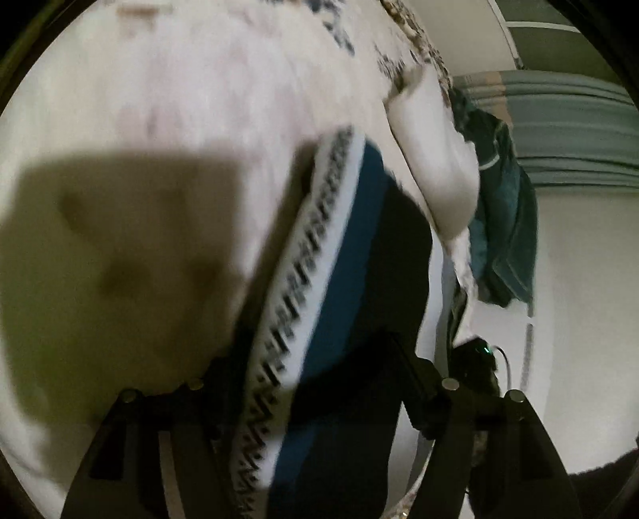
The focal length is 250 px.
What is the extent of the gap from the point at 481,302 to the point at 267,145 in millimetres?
1158

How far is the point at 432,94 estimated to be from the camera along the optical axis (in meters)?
0.243

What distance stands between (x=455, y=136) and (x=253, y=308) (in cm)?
45.0

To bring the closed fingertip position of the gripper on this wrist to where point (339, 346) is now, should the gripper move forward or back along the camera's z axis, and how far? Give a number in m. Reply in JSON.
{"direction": "back", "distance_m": 0.027}

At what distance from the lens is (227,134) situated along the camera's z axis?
0.293ft

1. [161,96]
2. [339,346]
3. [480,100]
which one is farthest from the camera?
[480,100]

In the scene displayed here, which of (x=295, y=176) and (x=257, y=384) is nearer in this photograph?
(x=257, y=384)

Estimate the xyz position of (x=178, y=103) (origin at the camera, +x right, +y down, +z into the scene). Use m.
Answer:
(-0.055, -0.065, 0.068)

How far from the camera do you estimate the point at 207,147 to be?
83 millimetres

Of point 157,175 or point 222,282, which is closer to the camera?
point 157,175

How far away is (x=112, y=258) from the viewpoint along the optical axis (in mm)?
60

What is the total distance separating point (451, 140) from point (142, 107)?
41.3 centimetres

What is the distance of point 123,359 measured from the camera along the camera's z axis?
0.063m

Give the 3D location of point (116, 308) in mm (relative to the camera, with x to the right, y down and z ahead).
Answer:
(-70, 14, 62)

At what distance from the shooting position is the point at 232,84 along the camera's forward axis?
8.6cm

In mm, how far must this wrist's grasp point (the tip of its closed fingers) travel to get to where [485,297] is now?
1070

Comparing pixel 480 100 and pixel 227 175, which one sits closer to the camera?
pixel 227 175

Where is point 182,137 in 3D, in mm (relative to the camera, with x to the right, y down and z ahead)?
(-52, -50, 74)

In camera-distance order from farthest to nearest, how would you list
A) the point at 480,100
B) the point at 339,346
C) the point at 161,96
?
the point at 480,100, the point at 339,346, the point at 161,96

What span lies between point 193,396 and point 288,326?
45 mm

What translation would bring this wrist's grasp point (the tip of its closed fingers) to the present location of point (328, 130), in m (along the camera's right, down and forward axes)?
(0.007, -0.127, 0.016)

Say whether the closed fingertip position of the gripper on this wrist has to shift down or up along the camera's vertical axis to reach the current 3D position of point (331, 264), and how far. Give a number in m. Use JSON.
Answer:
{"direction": "up", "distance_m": 0.036}

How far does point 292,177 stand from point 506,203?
2.571 feet

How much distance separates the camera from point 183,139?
0.074 m

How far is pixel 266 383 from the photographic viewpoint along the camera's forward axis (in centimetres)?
8.5

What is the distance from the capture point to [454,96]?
581 millimetres

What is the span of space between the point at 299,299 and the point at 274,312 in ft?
0.036
